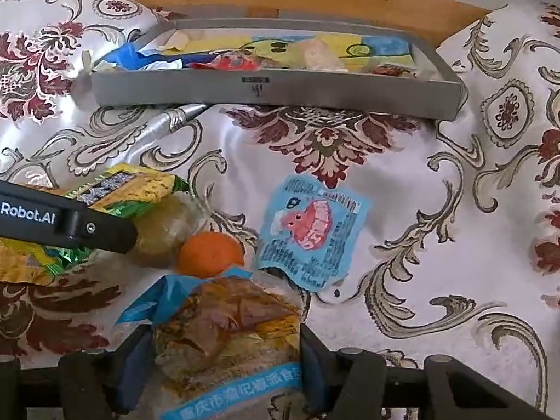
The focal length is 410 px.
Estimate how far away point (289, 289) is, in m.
0.228
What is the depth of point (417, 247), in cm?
24.6
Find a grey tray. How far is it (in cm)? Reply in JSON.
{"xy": [435, 98], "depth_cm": 30.4}
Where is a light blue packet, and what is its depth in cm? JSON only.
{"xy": [310, 230], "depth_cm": 25.5}
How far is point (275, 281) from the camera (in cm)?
23.4
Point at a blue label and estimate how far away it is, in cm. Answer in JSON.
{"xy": [234, 393], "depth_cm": 10.9}
